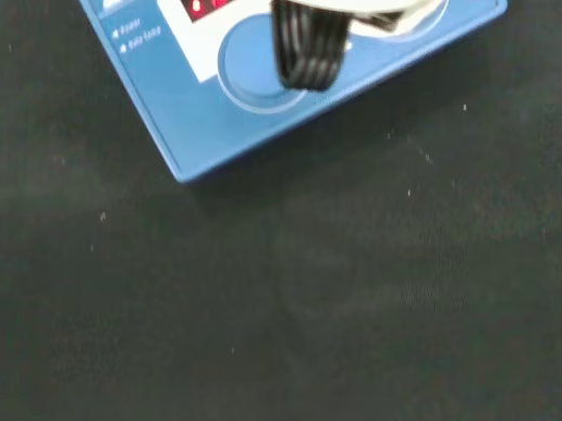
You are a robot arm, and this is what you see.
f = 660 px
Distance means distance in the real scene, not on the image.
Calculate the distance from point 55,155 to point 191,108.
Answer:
85 millimetres
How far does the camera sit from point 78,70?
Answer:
340 millimetres
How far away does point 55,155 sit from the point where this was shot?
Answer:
328 millimetres
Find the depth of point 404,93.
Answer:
306 millimetres
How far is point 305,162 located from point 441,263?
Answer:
75 millimetres
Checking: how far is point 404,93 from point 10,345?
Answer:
214 millimetres
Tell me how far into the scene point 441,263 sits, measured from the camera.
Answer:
281 millimetres
